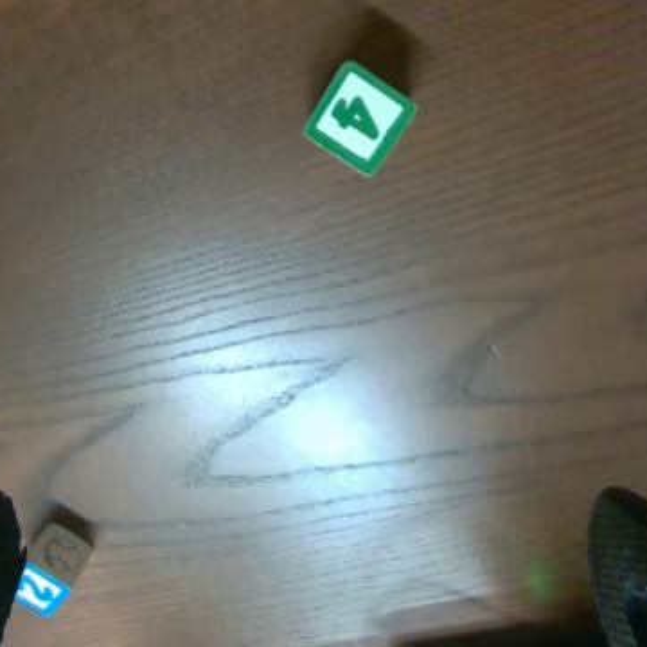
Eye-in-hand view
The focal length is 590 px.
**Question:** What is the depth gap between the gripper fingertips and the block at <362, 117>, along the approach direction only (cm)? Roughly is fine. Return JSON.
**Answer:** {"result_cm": 14}

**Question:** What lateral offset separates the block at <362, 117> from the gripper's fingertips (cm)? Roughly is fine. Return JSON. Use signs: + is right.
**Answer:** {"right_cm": 2}

